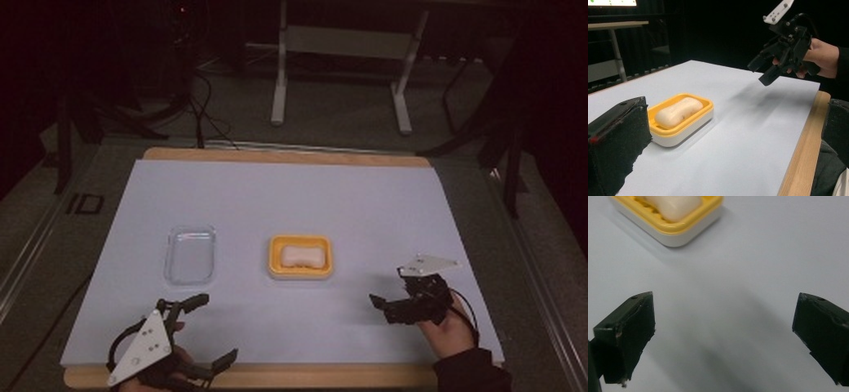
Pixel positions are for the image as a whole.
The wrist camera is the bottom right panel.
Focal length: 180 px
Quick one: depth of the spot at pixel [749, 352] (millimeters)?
Estimated at 164mm.
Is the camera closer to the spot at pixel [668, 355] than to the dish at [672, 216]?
yes
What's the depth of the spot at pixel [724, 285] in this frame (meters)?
Looks like 0.192m.
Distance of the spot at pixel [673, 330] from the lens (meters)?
Its depth is about 0.165m.
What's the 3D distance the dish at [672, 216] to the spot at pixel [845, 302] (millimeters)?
Looks like 205mm.
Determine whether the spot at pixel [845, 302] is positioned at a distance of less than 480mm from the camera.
yes
